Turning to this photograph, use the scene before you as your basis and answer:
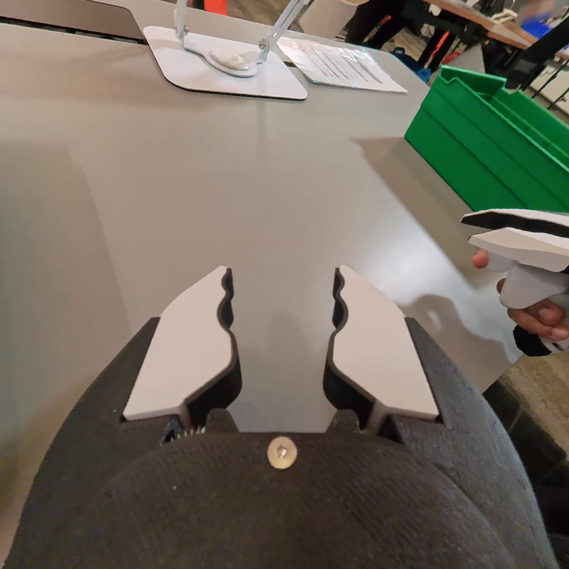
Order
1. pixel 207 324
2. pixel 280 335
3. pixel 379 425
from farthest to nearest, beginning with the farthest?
pixel 280 335 → pixel 207 324 → pixel 379 425

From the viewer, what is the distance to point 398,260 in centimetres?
27.9

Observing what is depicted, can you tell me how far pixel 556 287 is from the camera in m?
0.178

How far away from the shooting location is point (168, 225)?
21.6 centimetres

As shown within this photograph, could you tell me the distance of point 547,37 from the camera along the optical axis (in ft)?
7.210

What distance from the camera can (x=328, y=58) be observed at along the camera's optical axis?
1.784 ft

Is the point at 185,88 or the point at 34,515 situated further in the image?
the point at 185,88

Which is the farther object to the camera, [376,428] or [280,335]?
[280,335]

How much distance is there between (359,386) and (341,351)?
0.013 meters

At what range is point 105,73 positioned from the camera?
296 millimetres

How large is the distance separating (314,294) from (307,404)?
92 millimetres

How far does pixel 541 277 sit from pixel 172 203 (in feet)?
1.002

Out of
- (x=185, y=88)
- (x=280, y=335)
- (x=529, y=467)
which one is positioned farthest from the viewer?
(x=185, y=88)

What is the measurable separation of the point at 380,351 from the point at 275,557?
2.13 inches

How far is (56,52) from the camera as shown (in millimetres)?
289

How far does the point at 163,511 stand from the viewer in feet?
0.139

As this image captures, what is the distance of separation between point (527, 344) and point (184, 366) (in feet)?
1.014

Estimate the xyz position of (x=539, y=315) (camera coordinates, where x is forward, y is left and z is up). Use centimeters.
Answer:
(20.4, -21.5, -2.6)

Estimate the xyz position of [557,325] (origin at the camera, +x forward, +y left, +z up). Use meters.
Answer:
(0.203, -0.229, -0.035)

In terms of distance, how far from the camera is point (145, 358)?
2.96 inches

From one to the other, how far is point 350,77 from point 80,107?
1.677 feet

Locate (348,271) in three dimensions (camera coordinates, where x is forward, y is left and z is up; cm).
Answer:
(11.8, -3.1, 0.6)

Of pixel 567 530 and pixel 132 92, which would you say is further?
pixel 132 92
